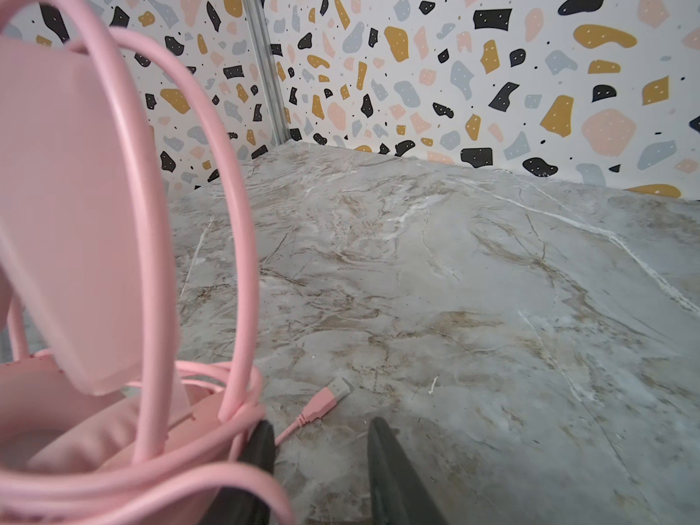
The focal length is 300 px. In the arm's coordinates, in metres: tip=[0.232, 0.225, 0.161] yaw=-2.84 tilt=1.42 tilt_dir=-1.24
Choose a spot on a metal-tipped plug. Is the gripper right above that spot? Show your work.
Metal-tipped plug: at (329, 398)
Going straight down, the gripper lands: below the image
Gap right in the image ≈ -0.017 m
Gap up in the image ≈ 0.101 m
Image right, in the arm's axes = (cos(yaw), sin(yaw)) = (cos(-2.84), sin(-2.84)) = (-0.955, -0.297)
Image up, in the arm's axes = (-sin(yaw), cos(yaw)) = (0.297, -0.955)
Move = gap right × image right + gap up × image up = -0.017 × (-0.955, -0.297) + 0.101 × (0.297, -0.955) = (0.046, -0.091) m
Goal = tip + move = (0.232, 0.225) + (0.046, -0.091) = (0.278, 0.134) m
Length of the move = √(0.046² + (-0.091)²) = 0.102 m
Lined up (within 0.02 m)? 0.102 ≥ 0.02, so no
